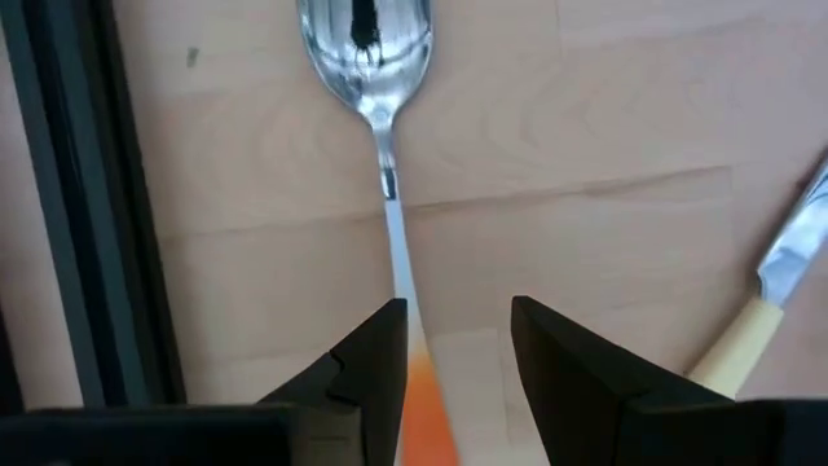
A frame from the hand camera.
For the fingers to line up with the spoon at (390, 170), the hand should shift 2 cm to the left.
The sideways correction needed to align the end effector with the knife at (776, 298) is 13 cm to the right.
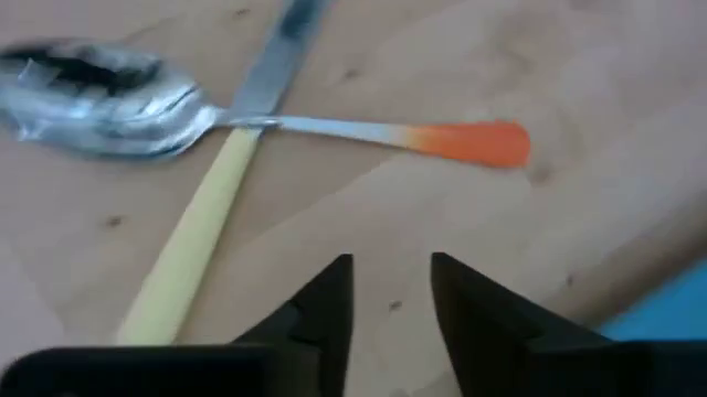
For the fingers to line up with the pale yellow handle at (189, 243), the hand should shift 8 cm to the left.
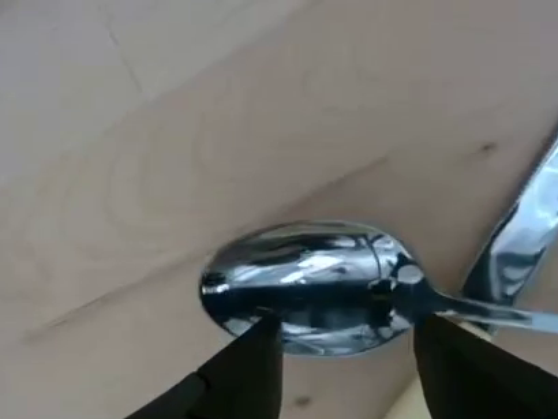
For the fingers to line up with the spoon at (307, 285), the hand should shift 1 cm to the left.
